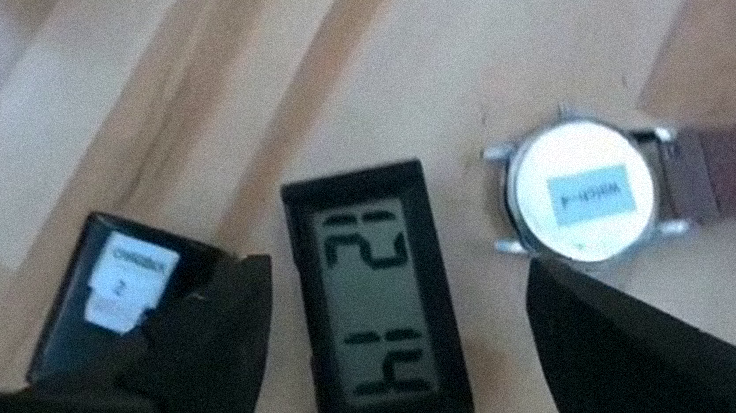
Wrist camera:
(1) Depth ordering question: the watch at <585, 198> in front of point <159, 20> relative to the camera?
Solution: yes
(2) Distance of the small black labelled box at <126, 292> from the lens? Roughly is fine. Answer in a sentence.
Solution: It's about 5 inches away.
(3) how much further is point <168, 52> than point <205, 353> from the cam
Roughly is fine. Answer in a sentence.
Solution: Point <168, 52> sits 3 inches further back.
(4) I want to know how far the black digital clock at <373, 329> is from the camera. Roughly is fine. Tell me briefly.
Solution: 5 inches from the camera.
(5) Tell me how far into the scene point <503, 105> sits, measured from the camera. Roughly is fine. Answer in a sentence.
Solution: It's about 6 inches away.
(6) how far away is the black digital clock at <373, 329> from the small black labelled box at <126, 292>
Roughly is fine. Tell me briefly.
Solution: Around 2 inches.
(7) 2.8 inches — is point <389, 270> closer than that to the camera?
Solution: no
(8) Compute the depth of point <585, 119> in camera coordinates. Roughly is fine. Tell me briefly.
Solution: 6 inches, roughly.
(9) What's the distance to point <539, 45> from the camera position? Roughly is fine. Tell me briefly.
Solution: Roughly 6 inches.
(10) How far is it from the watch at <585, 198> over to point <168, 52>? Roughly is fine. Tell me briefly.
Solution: approx 5 inches
